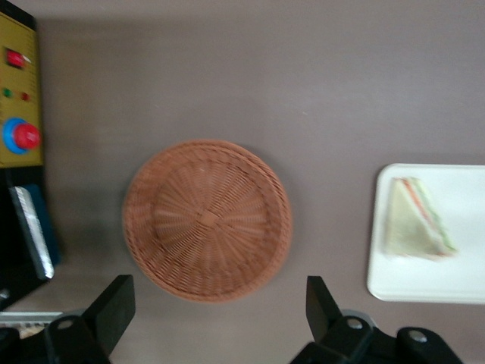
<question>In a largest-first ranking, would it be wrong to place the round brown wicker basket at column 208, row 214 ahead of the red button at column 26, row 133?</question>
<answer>no</answer>
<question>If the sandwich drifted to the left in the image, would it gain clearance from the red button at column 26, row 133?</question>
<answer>no</answer>
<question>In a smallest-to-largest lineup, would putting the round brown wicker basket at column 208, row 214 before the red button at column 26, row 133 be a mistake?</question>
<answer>yes</answer>
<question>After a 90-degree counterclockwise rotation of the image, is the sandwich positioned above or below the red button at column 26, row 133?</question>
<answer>above</answer>
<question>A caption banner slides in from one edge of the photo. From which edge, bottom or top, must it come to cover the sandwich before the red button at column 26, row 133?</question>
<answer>bottom</answer>
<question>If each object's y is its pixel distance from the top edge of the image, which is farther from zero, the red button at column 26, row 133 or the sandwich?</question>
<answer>the sandwich</answer>
